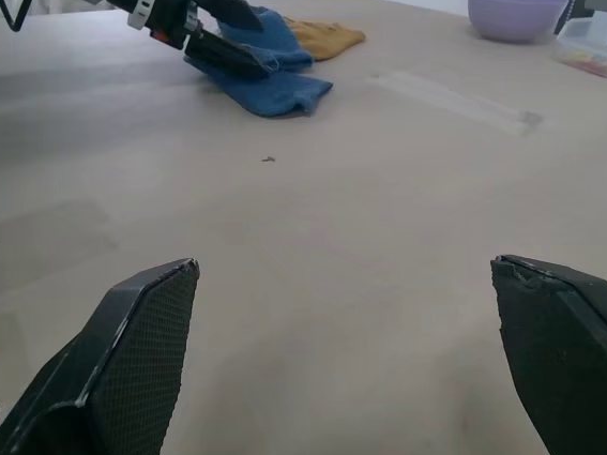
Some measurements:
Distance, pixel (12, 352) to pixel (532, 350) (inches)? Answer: Around 6.5 in.
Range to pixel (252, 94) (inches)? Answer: Around 13.4 in.
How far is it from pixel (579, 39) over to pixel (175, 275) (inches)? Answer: Around 21.9 in.
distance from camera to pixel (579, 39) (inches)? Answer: Around 18.4 in.
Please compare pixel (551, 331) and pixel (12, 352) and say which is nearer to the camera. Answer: Pixel (551, 331).
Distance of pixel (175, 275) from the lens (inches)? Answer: Around 3.5 in.
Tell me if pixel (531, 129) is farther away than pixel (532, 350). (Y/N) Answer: Y.
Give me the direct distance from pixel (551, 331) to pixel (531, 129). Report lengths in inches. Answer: Around 11.5 in.
